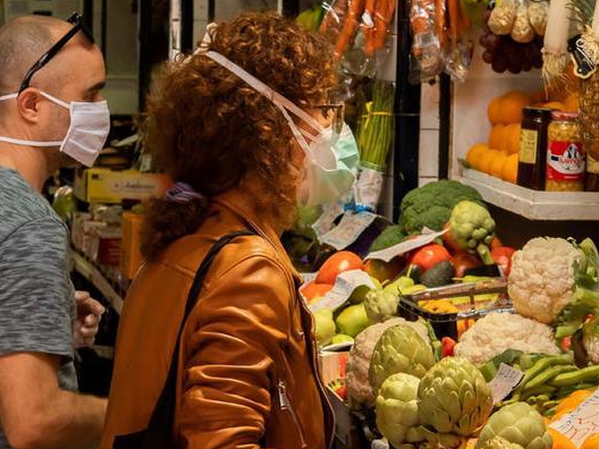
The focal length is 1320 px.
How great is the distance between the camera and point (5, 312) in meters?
2.38

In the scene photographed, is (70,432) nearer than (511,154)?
Yes

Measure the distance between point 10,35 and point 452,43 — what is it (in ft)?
7.16

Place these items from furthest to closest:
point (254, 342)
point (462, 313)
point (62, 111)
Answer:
point (462, 313)
point (62, 111)
point (254, 342)

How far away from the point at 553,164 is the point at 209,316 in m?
2.02

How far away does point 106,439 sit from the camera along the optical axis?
234 centimetres

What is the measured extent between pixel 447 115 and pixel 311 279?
800mm

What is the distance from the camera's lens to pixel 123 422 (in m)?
2.28

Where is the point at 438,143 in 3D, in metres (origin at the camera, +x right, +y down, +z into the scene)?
(0.51, -0.30, 4.84)

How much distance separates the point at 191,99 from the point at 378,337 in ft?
3.51

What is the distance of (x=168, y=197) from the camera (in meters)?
2.30

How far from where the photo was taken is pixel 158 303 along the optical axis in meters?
2.24

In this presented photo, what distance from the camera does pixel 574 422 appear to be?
255 cm

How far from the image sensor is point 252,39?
2304mm

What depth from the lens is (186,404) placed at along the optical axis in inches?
83.9

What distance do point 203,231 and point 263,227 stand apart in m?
0.12

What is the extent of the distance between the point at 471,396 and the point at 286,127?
1.92ft

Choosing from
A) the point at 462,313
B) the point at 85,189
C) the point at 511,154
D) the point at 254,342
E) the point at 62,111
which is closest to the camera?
the point at 254,342

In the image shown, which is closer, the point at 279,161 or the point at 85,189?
the point at 279,161

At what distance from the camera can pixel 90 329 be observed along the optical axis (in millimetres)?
2997

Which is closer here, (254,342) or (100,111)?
(254,342)

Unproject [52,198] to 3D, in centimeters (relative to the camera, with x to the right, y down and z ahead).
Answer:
(-153, -16, 816)

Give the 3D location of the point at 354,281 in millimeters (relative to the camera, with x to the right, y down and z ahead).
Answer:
(167, 174, 4009)
